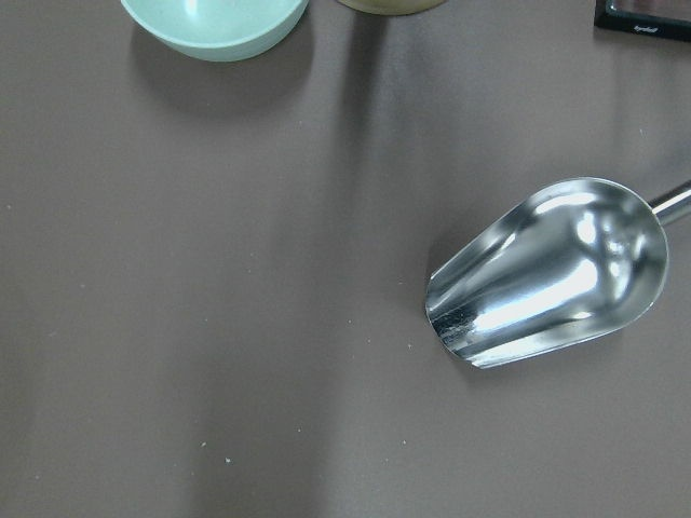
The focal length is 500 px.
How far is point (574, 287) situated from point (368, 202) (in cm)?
14.7

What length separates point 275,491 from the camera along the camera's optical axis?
0.330 m

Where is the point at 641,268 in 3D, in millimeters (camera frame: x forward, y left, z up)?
(310, -183, -7)

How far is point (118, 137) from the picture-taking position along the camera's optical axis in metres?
0.363

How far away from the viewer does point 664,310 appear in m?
0.337

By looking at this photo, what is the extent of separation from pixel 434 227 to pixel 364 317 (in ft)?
0.262

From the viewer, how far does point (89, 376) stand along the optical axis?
1.124 ft

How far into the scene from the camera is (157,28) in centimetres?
33.0

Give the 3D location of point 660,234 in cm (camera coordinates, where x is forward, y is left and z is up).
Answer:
(30.7, -19.3, 1.4)

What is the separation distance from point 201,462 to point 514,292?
9.29 inches

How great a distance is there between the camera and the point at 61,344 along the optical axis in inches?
13.62

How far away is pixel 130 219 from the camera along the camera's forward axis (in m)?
0.355

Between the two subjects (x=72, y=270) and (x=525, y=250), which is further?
(x=72, y=270)

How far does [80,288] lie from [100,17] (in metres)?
0.204

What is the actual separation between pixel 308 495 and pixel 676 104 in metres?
0.373

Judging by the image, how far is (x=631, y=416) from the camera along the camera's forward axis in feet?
1.082

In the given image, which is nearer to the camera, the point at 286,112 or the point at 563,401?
the point at 563,401

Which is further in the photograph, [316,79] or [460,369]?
[316,79]

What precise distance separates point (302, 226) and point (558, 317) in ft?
0.591

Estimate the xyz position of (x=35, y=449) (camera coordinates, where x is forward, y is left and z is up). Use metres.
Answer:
(0.338, 0.212, -0.131)

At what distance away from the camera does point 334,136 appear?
0.358 m
